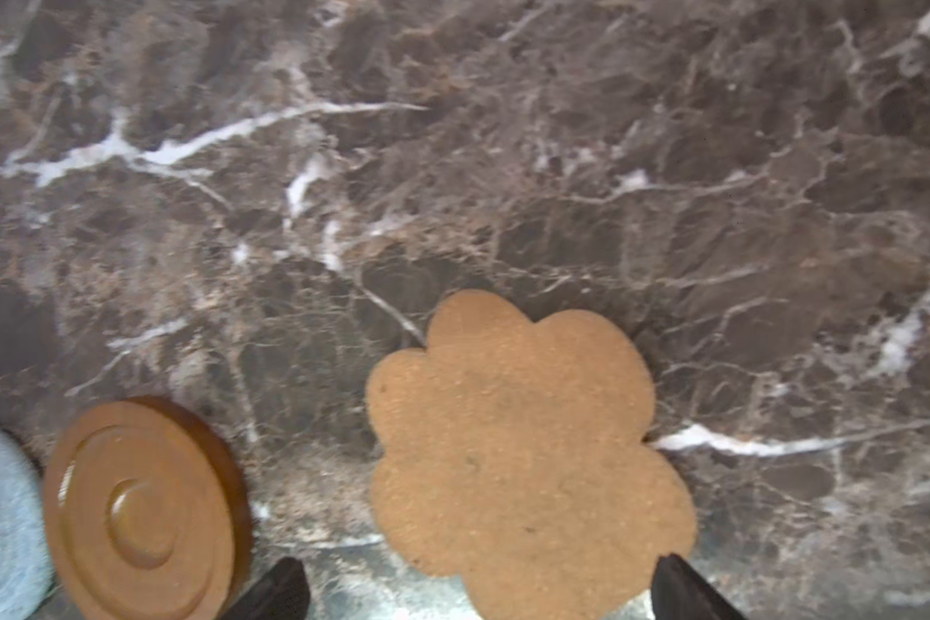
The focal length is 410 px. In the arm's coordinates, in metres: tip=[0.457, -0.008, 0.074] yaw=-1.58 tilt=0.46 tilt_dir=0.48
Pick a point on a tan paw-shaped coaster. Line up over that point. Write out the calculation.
Tan paw-shaped coaster: pixel (526, 496)
Spot straight below the gripper: (507, 481)
Error right in the picture ≈ 0.006 m
Error up in the picture ≈ -0.005 m
Picture right, in the arm's axes = (cos(yaw), sin(yaw)) = (cos(-1.58), sin(-1.58)) = (-0.009, -1.000)
Picture up, in the arm's axes = (-sin(yaw), cos(yaw)) = (1.000, -0.009)
Move = error right × picture right + error up × picture up = 0.006 × (-0.009, -1.000) + (-0.005) × (1.000, -0.009) = (-0.005, -0.006) m
Target = tip + move = (0.457, -0.008) + (-0.005, -0.006) = (0.452, -0.014) m
Length of the move = √((-0.005)² + (-0.006)²) = 0.008 m
Lined up to begin with (within 0.02 m)? 0.008 < 0.02, so yes
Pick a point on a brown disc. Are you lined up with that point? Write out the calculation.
Brown disc: pixel (145, 504)
Spot straight below the gripper: (507, 481)
Error right in the picture ≈ -0.170 m
Error up in the picture ≈ -0.024 m
Picture right, in the arm's axes = (cos(yaw), sin(yaw)) = (cos(-1.58), sin(-1.58)) = (-0.009, -1.000)
Picture up, in the arm's axes = (-sin(yaw), cos(yaw)) = (1.000, -0.009)
Move = error right × picture right + error up × picture up = -0.170 × (-0.009, -1.000) + (-0.024) × (1.000, -0.009) = (-0.022, 0.170) m
Target = tip + move = (0.457, -0.008) + (-0.022, 0.170) = (0.435, 0.162) m
Length of the move = √((-0.022)² + 0.170²) = 0.171 m
Lined up (within 0.02 m)? 0.171 ≥ 0.02, so no
